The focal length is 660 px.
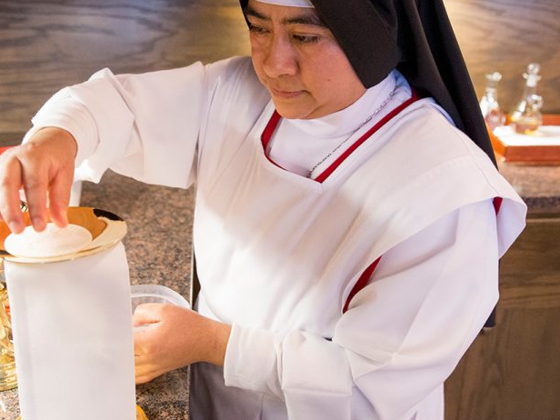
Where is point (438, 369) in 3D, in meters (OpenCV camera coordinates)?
(0.21, 0.21, 0.91)

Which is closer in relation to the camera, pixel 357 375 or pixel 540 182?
pixel 357 375

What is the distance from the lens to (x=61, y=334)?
66cm

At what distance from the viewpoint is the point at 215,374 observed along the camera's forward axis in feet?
3.75

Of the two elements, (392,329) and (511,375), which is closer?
(392,329)

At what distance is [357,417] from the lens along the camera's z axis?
93 cm

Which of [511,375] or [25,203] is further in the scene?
[511,375]

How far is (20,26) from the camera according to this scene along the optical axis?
2113 mm

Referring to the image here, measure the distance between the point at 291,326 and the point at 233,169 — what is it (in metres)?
0.29

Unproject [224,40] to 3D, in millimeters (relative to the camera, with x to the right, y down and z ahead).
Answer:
(-187, -566, 2194)

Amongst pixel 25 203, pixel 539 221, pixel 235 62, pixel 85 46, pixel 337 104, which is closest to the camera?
pixel 25 203

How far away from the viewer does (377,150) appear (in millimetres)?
1033

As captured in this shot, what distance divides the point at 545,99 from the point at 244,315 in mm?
1764

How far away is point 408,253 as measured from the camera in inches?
36.8

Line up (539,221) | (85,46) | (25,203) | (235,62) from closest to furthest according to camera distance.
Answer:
1. (25,203)
2. (235,62)
3. (539,221)
4. (85,46)

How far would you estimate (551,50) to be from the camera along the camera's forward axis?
2.37m

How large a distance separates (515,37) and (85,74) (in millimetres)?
1477

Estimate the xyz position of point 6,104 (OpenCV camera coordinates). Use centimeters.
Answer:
(-93, -36, 220)

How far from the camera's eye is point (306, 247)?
1039mm

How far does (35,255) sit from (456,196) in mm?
558

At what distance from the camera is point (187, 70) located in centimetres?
121

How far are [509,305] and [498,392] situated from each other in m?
0.29

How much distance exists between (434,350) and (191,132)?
1.91ft
